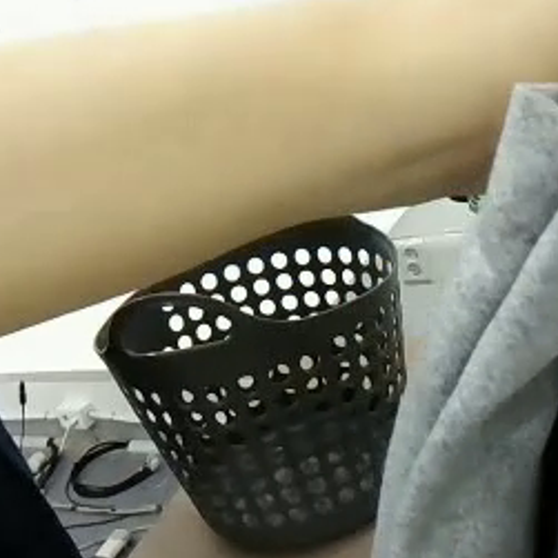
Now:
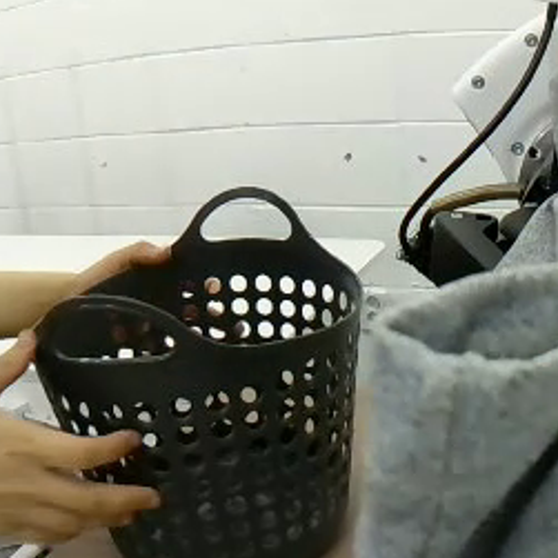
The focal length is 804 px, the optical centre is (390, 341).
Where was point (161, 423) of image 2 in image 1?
[229, 401]
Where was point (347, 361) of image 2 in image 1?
[393, 318]
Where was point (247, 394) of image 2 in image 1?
[305, 362]
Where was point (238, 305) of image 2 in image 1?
[283, 281]
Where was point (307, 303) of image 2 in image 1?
[346, 269]
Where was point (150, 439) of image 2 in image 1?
[221, 416]
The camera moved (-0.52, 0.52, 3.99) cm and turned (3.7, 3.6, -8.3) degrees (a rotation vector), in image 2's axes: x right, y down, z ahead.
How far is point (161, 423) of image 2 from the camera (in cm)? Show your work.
Same point in image 1: (229, 401)
Lens distortion: too large to triangulate
Depth by eye ≈ 48.5 cm
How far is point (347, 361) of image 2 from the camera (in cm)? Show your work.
Same point in image 1: (393, 318)
Lens distortion: small
Without the rotation = (393, 318) rotated by (-3.7, -3.6, 8.3) degrees = (342, 367)
Disparity in y = 367 - 361 = 6 px, too small to triangulate
Depth by eye ≈ 55.7 cm
